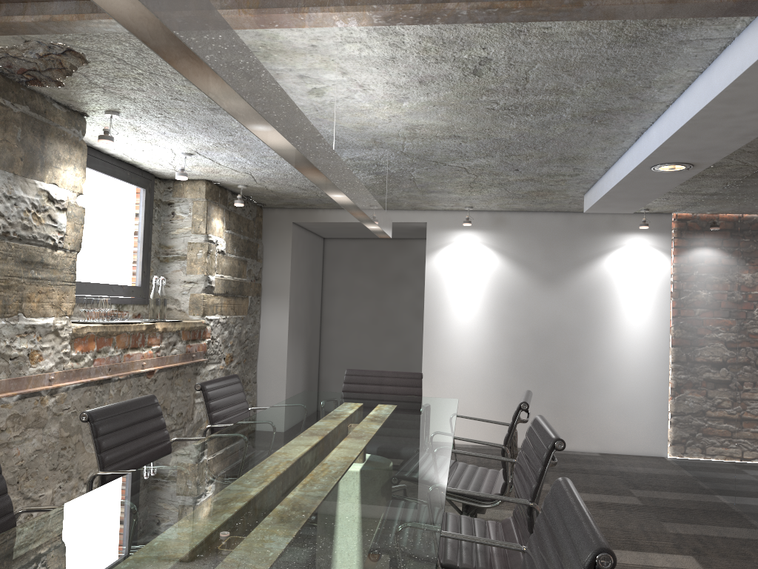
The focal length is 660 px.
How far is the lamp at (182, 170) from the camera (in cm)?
416.6
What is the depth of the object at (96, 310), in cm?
374.2
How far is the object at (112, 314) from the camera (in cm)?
395.5
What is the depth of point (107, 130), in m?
3.265
